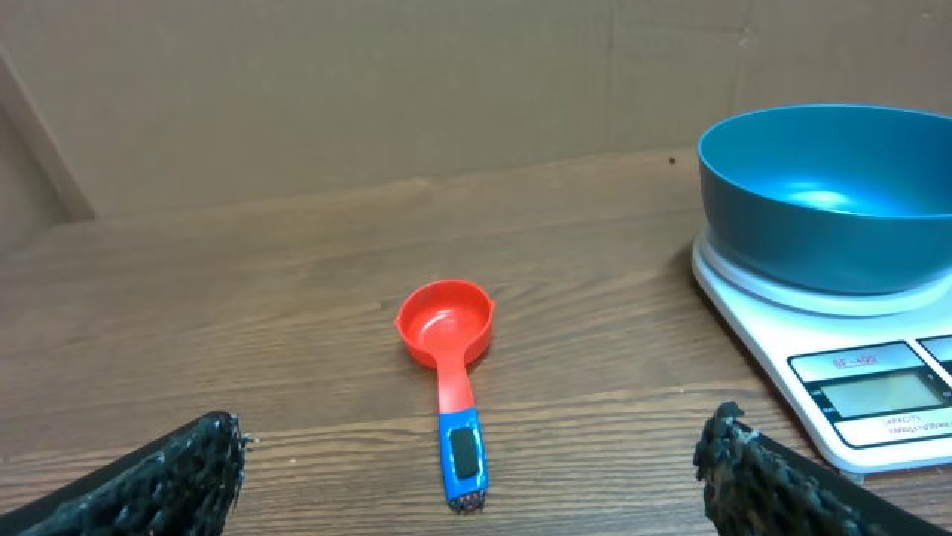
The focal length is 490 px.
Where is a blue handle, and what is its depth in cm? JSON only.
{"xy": [461, 429], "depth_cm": 25.8}
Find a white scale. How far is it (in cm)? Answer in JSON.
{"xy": [851, 350], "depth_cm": 26.5}
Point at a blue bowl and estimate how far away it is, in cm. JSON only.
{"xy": [827, 173], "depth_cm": 35.7}
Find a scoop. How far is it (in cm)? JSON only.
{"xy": [444, 319], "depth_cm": 34.0}
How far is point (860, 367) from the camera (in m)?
0.257
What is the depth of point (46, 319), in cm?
43.1
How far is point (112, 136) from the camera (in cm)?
55.5
